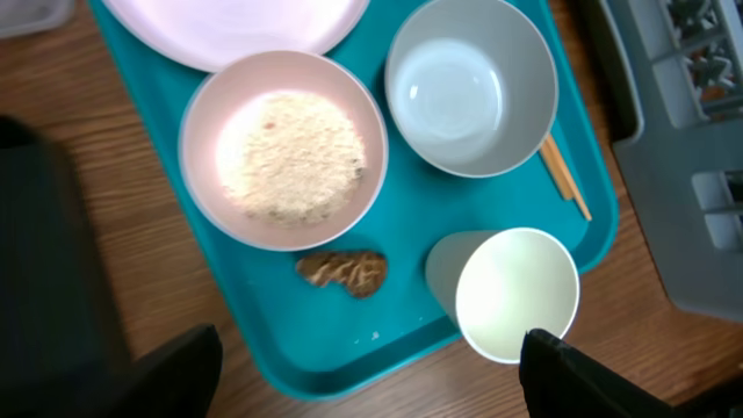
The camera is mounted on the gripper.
- gripper translation to the pale pink dish at pixel (x=267, y=73): left by 3 inches; up by 2 inches; forward by 7 inches
- fingertip approach distance the cup at pixel (x=502, y=274): 5 inches
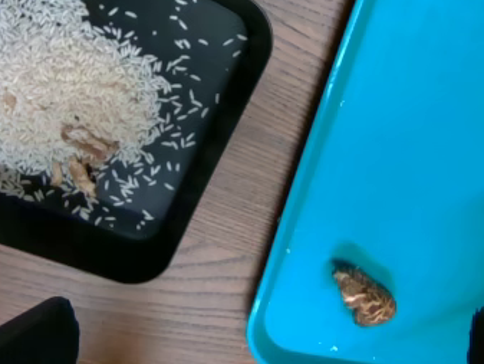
- fingertip approach distance the small brown food scrap at pixel (x=368, y=299): 7 inches
